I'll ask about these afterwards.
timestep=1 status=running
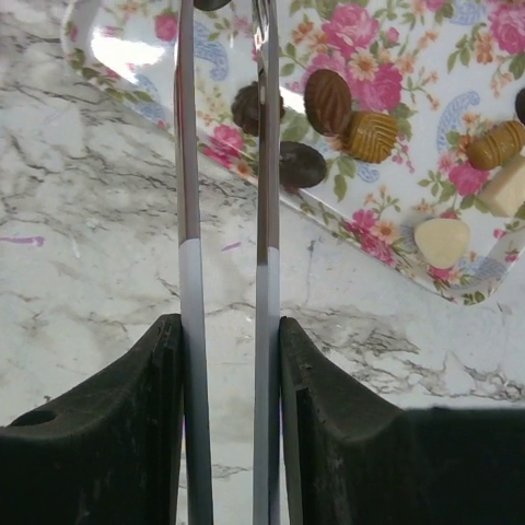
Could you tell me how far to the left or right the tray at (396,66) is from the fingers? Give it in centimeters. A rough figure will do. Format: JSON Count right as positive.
{"right_cm": 9}

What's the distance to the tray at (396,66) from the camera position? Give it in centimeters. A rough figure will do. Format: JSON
{"value_cm": 27}

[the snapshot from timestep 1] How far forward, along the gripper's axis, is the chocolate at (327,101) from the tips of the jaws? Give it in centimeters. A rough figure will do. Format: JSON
{"value_cm": 15}

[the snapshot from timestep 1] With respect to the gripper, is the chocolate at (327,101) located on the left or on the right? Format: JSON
{"value": "right"}

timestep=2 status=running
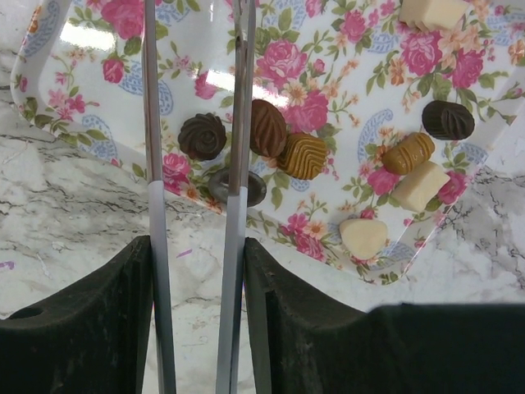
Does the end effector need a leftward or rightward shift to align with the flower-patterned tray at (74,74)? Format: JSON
{"value": "left"}

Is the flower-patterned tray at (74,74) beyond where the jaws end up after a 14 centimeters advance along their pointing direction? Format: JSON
{"value": false}

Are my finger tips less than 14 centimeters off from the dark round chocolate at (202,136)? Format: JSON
{"value": true}

